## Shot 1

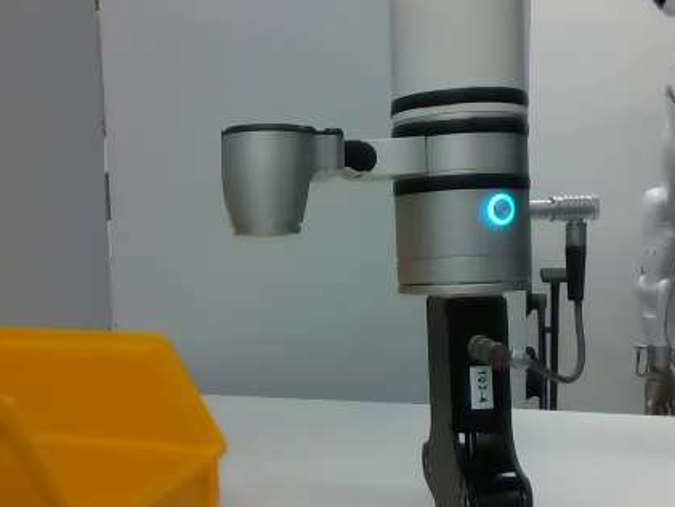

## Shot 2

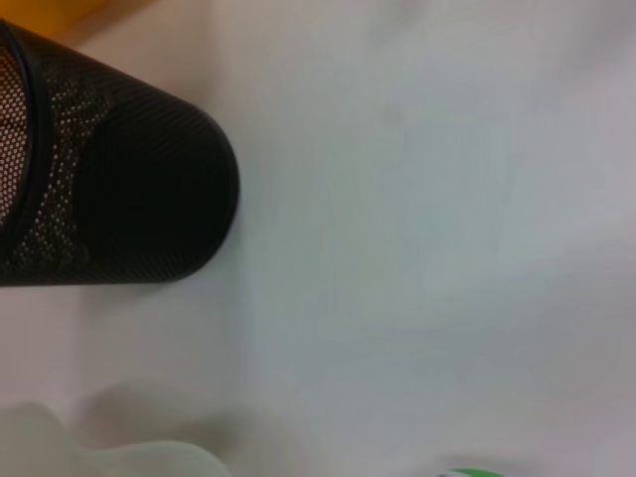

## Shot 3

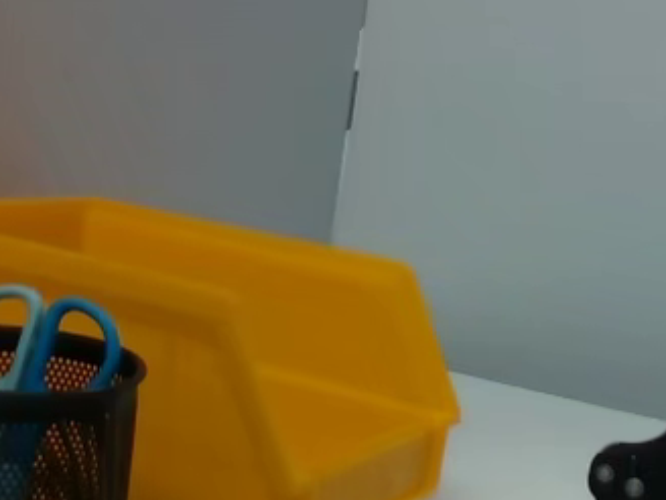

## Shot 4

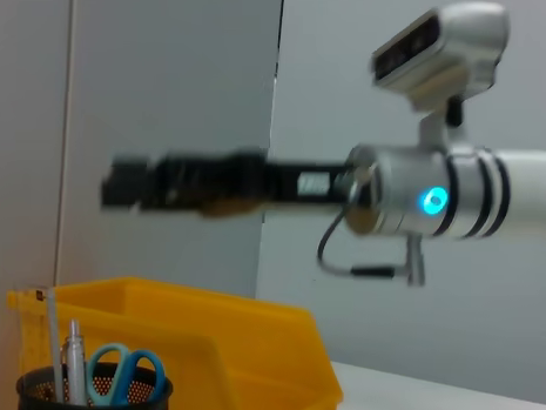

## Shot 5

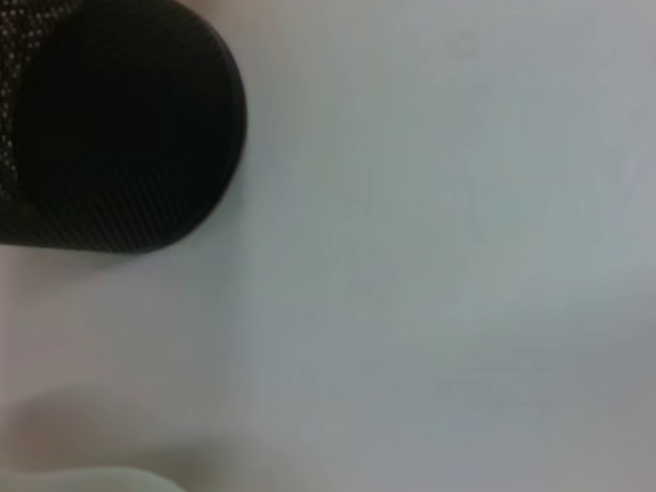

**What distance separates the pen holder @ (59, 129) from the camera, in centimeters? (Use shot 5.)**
18 centimeters

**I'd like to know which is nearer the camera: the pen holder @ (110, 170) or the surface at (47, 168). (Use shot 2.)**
the surface at (47, 168)

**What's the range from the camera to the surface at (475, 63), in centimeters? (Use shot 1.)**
40 centimeters

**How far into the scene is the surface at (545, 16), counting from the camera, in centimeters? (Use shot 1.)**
258 centimeters

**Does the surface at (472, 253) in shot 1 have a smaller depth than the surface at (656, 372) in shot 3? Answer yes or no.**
yes

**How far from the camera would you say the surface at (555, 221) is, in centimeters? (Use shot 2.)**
20 centimeters

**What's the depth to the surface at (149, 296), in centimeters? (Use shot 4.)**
62 centimeters

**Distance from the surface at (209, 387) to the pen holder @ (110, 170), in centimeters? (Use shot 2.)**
11 centimeters

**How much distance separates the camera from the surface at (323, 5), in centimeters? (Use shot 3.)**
88 centimeters

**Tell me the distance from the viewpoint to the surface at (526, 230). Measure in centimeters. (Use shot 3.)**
92 centimeters

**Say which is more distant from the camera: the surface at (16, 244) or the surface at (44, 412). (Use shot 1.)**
the surface at (16, 244)

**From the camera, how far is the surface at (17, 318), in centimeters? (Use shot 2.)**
29 centimeters

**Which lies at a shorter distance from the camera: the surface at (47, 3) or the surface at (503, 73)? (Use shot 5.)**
the surface at (47, 3)

